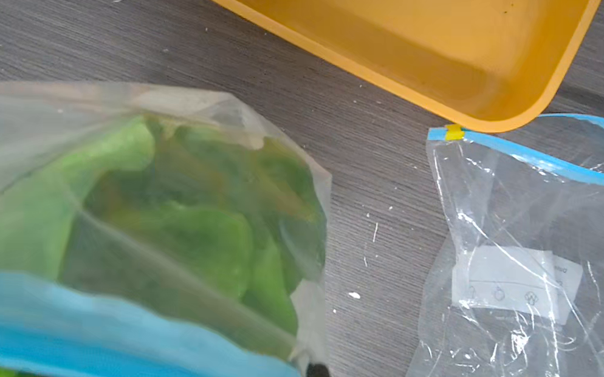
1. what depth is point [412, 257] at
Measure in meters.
I'd estimate 0.37 meters.
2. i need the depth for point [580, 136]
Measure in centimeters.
Roughly 35 centimeters from the viewpoint.
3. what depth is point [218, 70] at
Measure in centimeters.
I'd estimate 37 centimeters.
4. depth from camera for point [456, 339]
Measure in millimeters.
I'd estimate 364 millimeters.
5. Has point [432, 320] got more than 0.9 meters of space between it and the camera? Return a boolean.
false
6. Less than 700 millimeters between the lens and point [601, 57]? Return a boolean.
true
